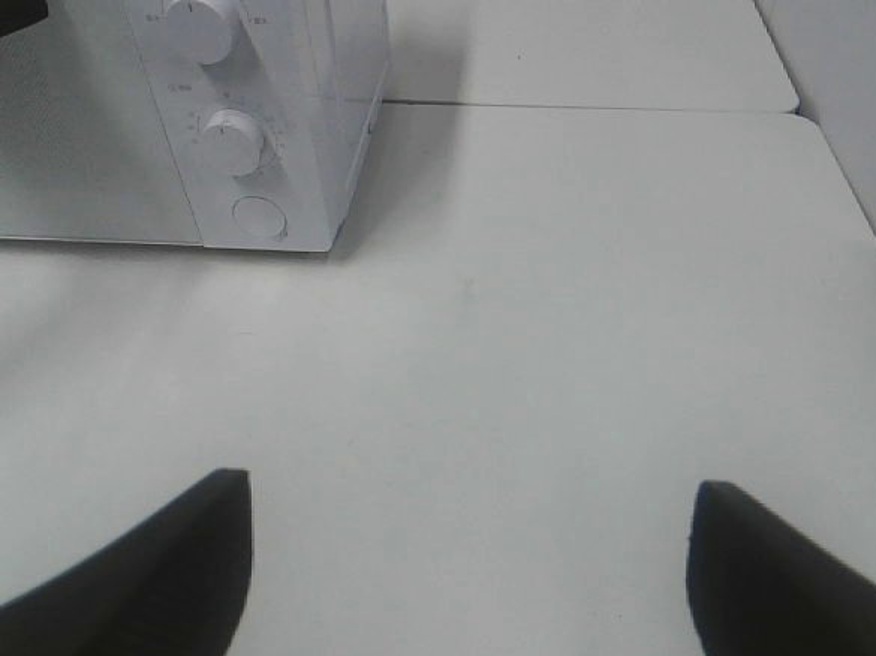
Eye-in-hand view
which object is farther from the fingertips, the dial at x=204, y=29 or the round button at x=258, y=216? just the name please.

the round button

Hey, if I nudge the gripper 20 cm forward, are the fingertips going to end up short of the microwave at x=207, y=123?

yes

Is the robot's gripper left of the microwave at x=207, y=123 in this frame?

no

